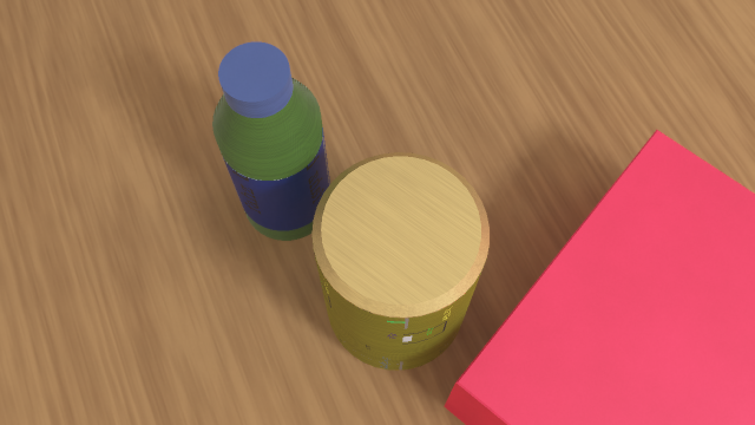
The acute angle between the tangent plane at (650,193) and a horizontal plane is 0°.
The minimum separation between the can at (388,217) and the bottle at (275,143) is 25 millimeters.
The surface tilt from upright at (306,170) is 0°.
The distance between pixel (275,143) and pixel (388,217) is 64 millimeters.
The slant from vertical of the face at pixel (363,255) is 90°.
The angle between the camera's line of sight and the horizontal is 67°.
